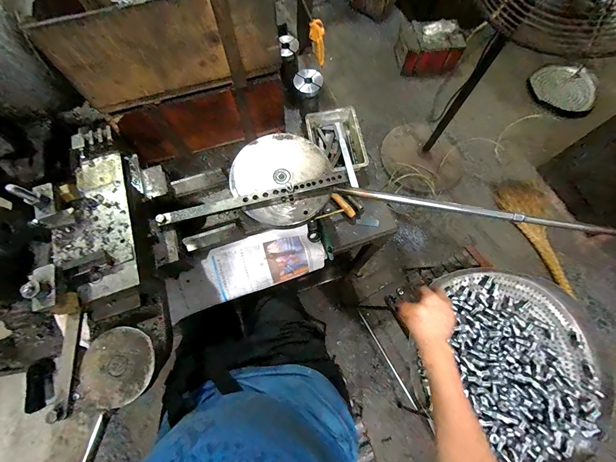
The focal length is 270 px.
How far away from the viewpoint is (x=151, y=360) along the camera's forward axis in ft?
1.196

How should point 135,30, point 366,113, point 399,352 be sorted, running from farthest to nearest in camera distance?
point 366,113, point 399,352, point 135,30

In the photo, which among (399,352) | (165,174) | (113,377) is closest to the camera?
(113,377)

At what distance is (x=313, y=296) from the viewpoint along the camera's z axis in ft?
4.173

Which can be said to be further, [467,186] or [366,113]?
[366,113]

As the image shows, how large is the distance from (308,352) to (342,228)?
0.921 feet

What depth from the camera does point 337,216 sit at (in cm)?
62.6

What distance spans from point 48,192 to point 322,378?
54.1cm

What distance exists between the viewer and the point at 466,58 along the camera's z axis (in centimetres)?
175.9

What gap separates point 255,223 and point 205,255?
0.454 feet

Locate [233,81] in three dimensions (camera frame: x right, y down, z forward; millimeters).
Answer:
(-148, -294, 524)

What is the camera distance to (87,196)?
16.19 inches

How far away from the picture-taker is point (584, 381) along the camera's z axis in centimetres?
55.2

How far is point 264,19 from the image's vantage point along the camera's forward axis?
455mm

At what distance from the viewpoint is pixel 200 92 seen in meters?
0.532

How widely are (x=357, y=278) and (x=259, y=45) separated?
101.9cm

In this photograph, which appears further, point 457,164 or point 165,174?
point 457,164

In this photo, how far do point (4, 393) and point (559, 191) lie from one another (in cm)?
281.0

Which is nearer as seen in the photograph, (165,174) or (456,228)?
(165,174)

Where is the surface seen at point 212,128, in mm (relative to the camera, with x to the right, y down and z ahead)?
(-223, -238, 619)

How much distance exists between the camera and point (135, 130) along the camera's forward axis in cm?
55.8

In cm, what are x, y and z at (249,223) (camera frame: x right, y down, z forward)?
(-10.8, -1.5, 49.6)

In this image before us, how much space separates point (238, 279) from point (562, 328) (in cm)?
71.1
